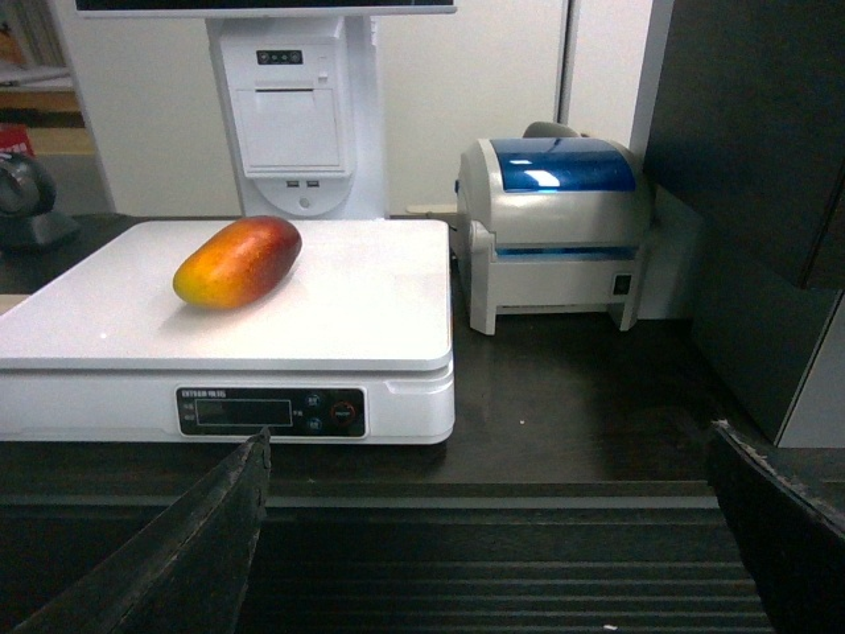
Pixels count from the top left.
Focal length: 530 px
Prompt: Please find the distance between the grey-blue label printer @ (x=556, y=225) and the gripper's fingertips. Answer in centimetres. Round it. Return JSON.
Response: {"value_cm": 43}

